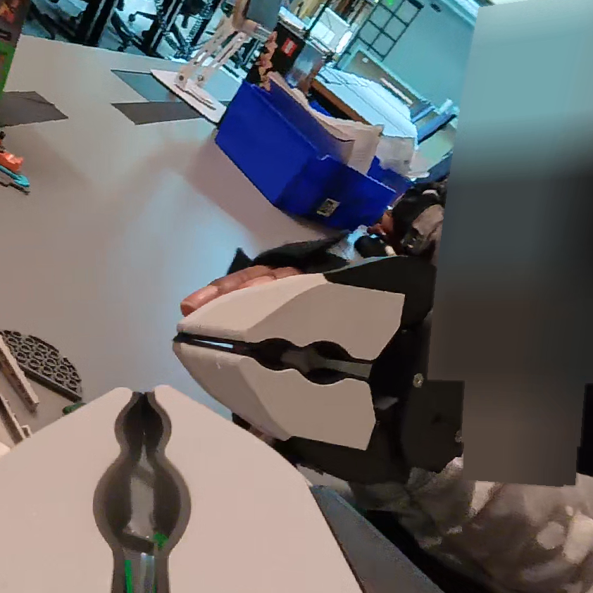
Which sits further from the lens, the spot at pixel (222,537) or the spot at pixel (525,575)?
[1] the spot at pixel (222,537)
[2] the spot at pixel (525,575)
[2] the spot at pixel (525,575)
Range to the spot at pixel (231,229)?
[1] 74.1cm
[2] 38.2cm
[1] 74.1cm
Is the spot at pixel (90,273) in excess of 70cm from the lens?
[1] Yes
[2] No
[2] No
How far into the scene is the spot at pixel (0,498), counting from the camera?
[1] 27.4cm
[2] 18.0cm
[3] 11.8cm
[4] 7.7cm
[4] 7.7cm
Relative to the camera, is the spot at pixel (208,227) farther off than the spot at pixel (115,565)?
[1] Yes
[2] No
[1] Yes
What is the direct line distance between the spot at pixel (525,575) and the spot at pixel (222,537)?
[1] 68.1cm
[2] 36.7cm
[2] 36.7cm
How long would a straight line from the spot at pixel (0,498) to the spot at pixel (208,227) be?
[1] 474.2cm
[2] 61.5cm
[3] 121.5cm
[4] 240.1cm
[2] 61.5cm
